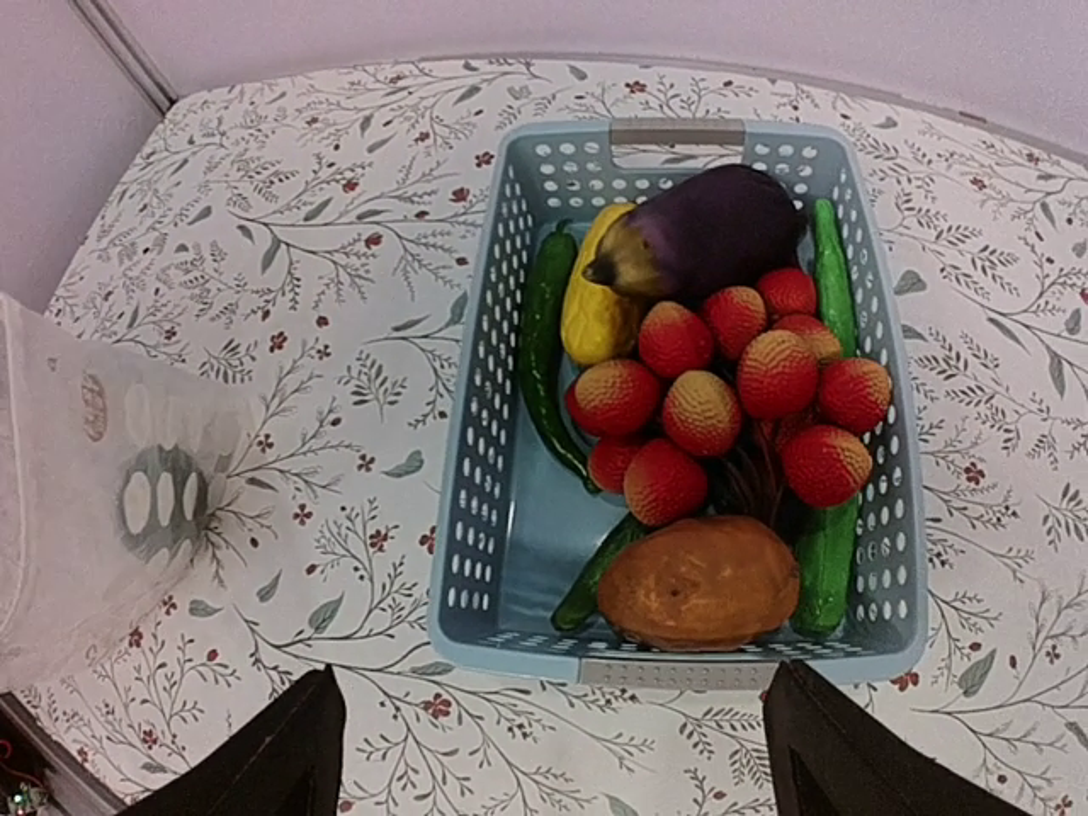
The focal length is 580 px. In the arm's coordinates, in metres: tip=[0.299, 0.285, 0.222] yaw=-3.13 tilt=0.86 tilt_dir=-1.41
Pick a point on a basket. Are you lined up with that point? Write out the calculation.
Basket: pixel (522, 526)
Where the gripper would land, going straight down: (607, 667)
Offset right in the image ≈ -0.050 m
Offset up in the image ≈ 0.075 m
Image right, in the arm's axes = (cos(yaw), sin(yaw)) = (cos(-3.13), sin(-3.13)) = (-1.000, -0.012)
Image up, in the arm's axes = (-sin(yaw), cos(yaw)) = (0.012, -1.000)
Move = offset right × image right + offset up × image up = -0.050 × (-1.000, -0.012) + 0.075 × (0.012, -1.000) = (0.051, -0.074) m
Goal = tip + move = (0.299, 0.285) + (0.051, -0.074) = (0.350, 0.211) m
Length of the move = √(0.051² + (-0.074)²) = 0.090 m
Lined up (within 0.02 m)? 0.090 ≥ 0.02, so no
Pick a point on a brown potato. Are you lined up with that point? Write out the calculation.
Brown potato: pixel (704, 585)
Where the gripper would land, going straight down: (607, 667)
Offset right in the image ≈ 0.039 m
Offset up in the image ≈ 0.030 m
Image right, in the arm's axes = (cos(yaw), sin(yaw)) = (cos(-3.13), sin(-3.13)) = (-1.000, -0.012)
Image up, in the arm's axes = (-sin(yaw), cos(yaw)) = (0.012, -1.000)
Move = offset right × image right + offset up × image up = 0.039 × (-1.000, -0.012) + 0.030 × (0.012, -1.000) = (-0.039, -0.030) m
Goal = tip + move = (0.299, 0.285) + (-0.039, -0.030) = (0.260, 0.255) m
Length of the move = √((-0.039)² + (-0.030)²) = 0.049 m
Lined up (within 0.02 m)? 0.049 ≥ 0.02, so no
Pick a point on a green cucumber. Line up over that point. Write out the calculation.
Green cucumber: pixel (546, 288)
Where the gripper would land, going straight down: (607, 667)
Offset right in the image ≈ -0.029 m
Offset up in the image ≈ 0.207 m
Image right, in the arm's axes = (cos(yaw), sin(yaw)) = (cos(-3.13), sin(-3.13)) = (-1.000, -0.012)
Image up, in the arm's axes = (-sin(yaw), cos(yaw)) = (0.012, -1.000)
Move = offset right × image right + offset up × image up = -0.029 × (-1.000, -0.012) + 0.207 × (0.012, -1.000) = (0.031, -0.207) m
Goal = tip + move = (0.299, 0.285) + (0.031, -0.207) = (0.330, 0.078) m
Length of the move = √(0.031² + (-0.207)²) = 0.209 m
Already lined up (within 0.02 m)? 0.209 ≥ 0.02, so no
